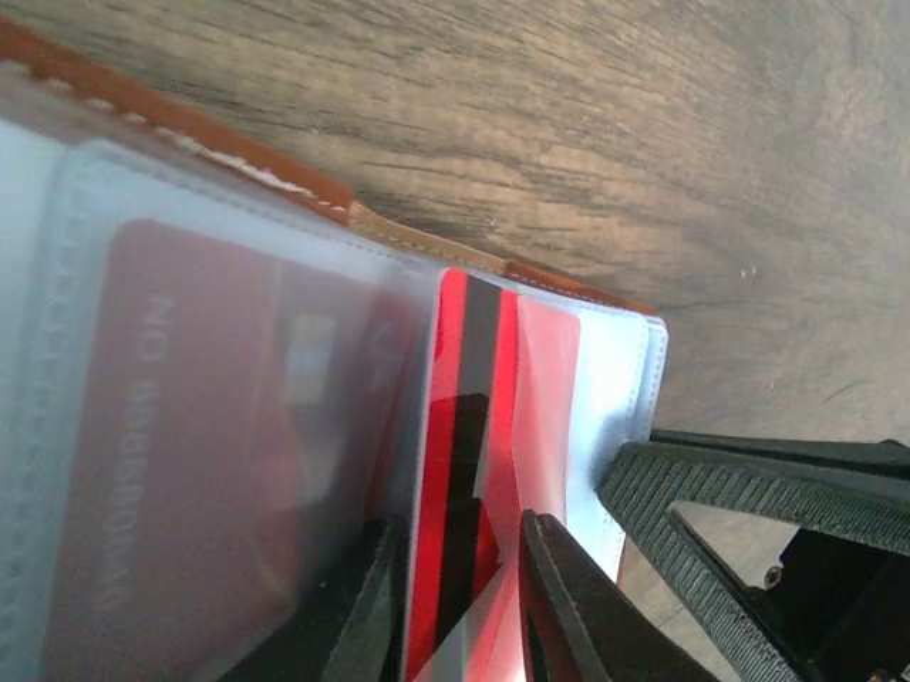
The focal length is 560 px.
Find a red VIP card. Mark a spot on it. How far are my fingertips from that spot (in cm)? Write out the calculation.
Where the fingertips would meet: pixel (464, 548), depth ≈ 9.5 cm
Red VIP card: pixel (245, 365), depth ≈ 7.6 cm
Forward = object depth - fingertip depth = 7.6 - 9.5 = -1.9 cm
Right of the fingertips ≈ -3.0 cm
Down from the fingertips ≈ -3.2 cm
Straight-line distance = √(forward² + right² + down²) = √((-1.9)² + (-3.0)² + (-3.2)²) = 4.8 cm
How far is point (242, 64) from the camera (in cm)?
7.5
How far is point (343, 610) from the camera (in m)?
0.063
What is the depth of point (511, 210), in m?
0.111
